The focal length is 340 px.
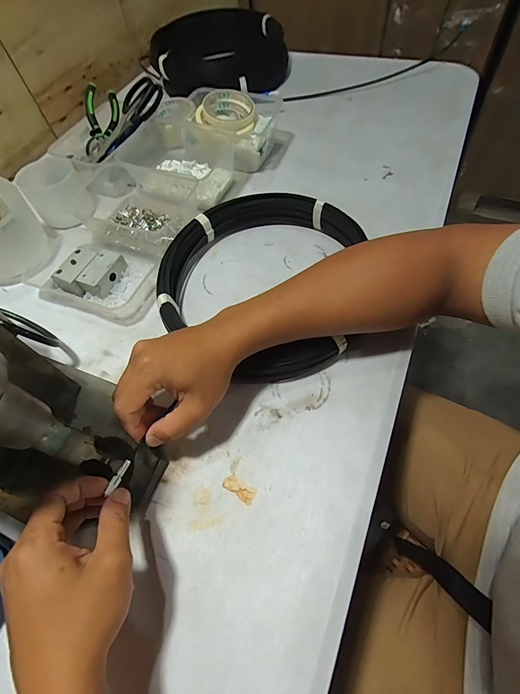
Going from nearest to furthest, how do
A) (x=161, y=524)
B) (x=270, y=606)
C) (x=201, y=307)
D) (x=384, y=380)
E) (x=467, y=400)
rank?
(x=270, y=606) → (x=161, y=524) → (x=384, y=380) → (x=201, y=307) → (x=467, y=400)

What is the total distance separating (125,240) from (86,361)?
19.0 cm

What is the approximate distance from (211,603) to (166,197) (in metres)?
0.554

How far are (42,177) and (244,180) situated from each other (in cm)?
31.9

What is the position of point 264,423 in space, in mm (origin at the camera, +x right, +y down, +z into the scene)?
(5, 82, 363)

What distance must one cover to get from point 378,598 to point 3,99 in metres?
1.084

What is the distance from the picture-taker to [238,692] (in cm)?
25.4

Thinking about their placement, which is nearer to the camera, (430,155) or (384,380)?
(384,380)

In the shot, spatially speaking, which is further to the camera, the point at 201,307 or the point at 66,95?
the point at 66,95

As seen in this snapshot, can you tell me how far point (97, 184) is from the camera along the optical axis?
574 mm

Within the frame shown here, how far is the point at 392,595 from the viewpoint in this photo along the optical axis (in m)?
0.428

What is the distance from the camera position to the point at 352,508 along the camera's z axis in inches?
12.19

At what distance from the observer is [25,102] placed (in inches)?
28.50

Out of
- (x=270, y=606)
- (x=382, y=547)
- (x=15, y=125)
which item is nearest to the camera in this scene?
(x=270, y=606)

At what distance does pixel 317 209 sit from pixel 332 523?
0.386 metres

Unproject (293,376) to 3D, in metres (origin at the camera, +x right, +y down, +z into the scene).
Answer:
(0.038, 0.034, 0.386)

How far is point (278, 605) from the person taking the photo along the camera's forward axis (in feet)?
0.908

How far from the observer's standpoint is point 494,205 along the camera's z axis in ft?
4.804

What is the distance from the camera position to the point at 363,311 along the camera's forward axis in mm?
321

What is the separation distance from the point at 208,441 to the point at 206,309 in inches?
6.79

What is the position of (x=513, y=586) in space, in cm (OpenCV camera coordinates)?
(22.2, 20.9, 29.7)

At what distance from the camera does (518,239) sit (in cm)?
28.0

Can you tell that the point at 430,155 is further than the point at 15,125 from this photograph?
No
